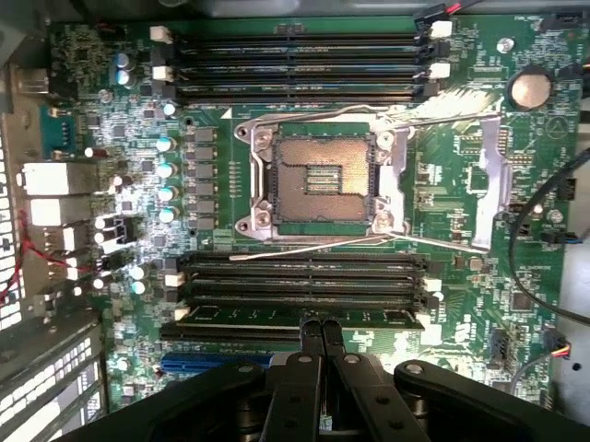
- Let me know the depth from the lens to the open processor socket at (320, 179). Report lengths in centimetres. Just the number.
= 21.1
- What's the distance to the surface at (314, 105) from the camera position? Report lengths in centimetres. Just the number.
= 20.8
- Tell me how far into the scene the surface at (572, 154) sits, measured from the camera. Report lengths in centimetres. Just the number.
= 20.1
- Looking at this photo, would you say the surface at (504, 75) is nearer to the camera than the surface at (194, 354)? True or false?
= true
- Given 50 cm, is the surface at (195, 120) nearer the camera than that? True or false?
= true
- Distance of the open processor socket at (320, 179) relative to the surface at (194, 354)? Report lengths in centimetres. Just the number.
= 13.8
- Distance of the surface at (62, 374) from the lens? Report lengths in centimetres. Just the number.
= 19.9
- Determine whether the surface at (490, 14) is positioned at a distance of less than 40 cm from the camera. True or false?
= true
